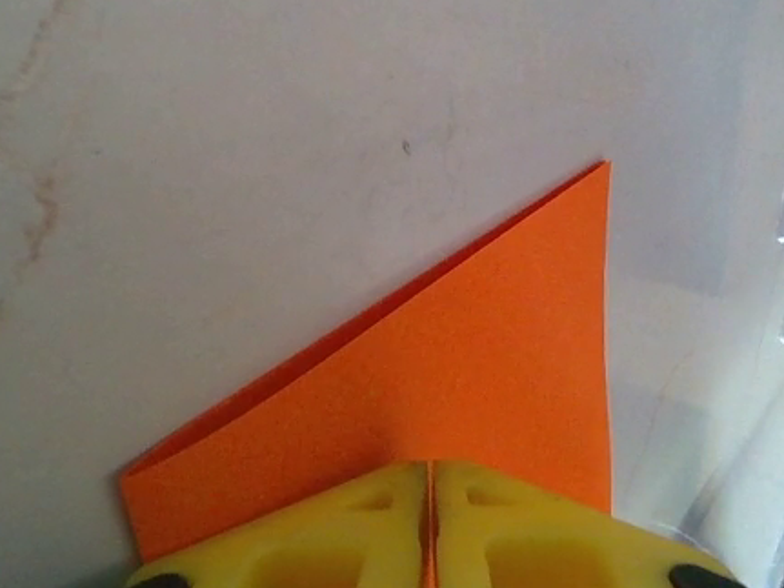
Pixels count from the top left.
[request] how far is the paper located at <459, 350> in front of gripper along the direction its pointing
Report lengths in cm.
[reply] 1.8 centimetres
